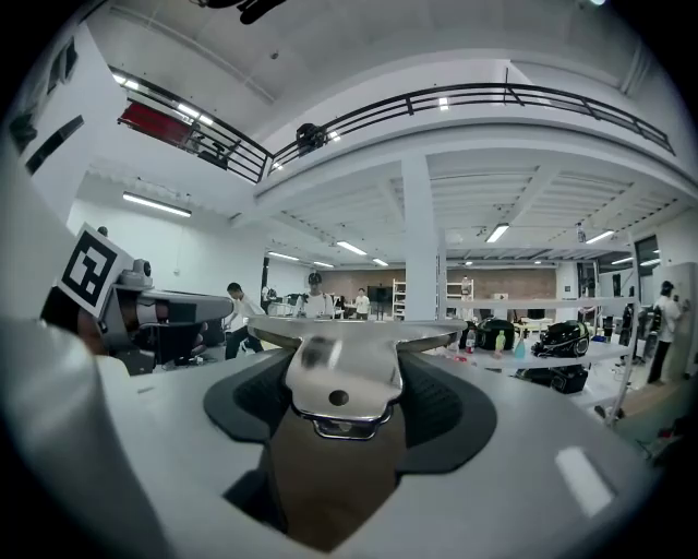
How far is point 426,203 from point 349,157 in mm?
874

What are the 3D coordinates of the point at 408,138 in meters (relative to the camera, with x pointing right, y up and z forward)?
(0.511, 1.136, 1.091)

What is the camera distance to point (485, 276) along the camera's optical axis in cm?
405.7

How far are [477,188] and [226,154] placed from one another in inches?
143.36

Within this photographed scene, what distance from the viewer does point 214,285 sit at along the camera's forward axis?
2.668 meters

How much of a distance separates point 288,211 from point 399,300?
4226 mm

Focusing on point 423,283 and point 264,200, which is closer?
point 423,283

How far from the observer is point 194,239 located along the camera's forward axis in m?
2.321

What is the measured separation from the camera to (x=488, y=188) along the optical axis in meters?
1.507

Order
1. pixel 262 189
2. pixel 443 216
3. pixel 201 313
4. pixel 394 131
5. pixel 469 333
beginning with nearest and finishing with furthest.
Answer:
pixel 201 313 → pixel 469 333 → pixel 394 131 → pixel 262 189 → pixel 443 216

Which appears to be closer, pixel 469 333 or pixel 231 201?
pixel 469 333

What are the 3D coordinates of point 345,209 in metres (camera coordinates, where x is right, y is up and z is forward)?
(-0.029, 1.034, 2.493)

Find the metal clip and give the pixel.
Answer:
(344, 366)

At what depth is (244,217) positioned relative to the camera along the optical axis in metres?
2.500

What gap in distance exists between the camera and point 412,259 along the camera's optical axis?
1.069 meters

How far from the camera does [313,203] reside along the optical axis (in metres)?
2.348

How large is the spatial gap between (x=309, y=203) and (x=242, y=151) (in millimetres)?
1755

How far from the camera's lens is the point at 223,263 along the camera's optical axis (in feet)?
9.260
